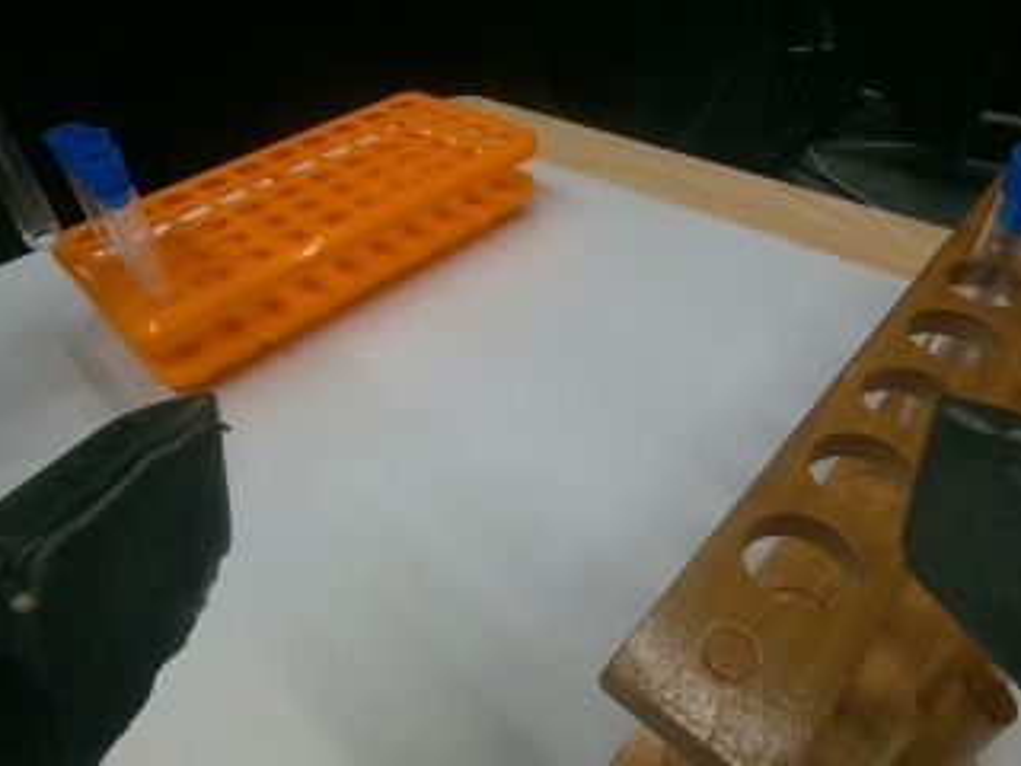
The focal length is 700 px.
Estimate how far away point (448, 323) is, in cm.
34.9
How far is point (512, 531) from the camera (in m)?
0.254
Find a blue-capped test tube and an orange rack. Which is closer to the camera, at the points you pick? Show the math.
Blue-capped test tube: at (97, 164), depth ≈ 25.5 cm
Orange rack: at (288, 231), depth ≈ 33.9 cm
Compare the depths: 25.5 < 33.9
Closer: blue-capped test tube
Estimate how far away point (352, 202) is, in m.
0.353
